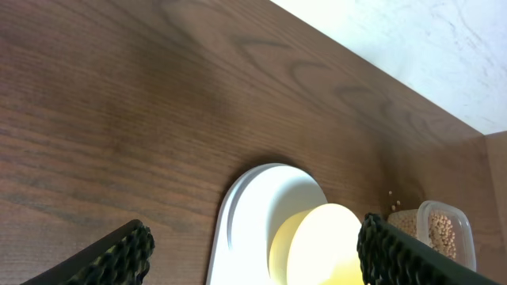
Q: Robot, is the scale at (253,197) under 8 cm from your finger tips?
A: no
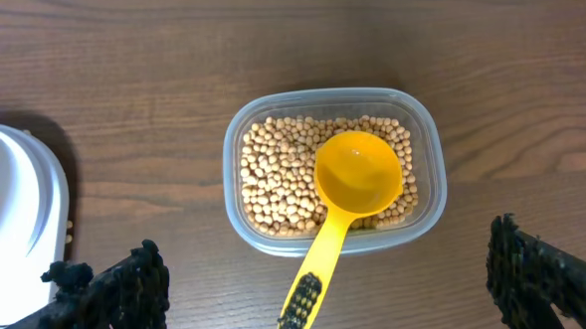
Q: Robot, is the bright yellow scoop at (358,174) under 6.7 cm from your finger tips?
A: no
